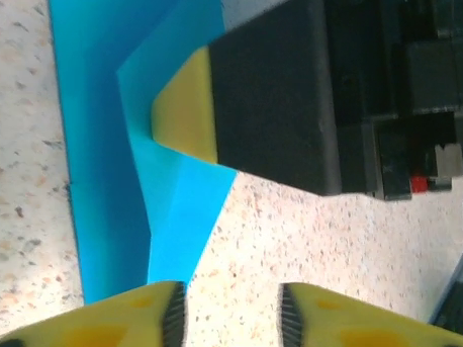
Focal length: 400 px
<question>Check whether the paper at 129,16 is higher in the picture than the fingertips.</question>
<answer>Yes.</answer>
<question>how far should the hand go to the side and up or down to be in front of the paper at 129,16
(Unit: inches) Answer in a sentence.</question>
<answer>In the wrist camera view, aligning the jaws with the paper at 129,16 takes a move of 1.8 inches to the left and 1.9 inches up.</answer>
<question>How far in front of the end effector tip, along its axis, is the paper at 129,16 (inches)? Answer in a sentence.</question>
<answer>Looking down the gripper's axis, the fingertips are behind the paper at 129,16 by 4.3 inches.</answer>
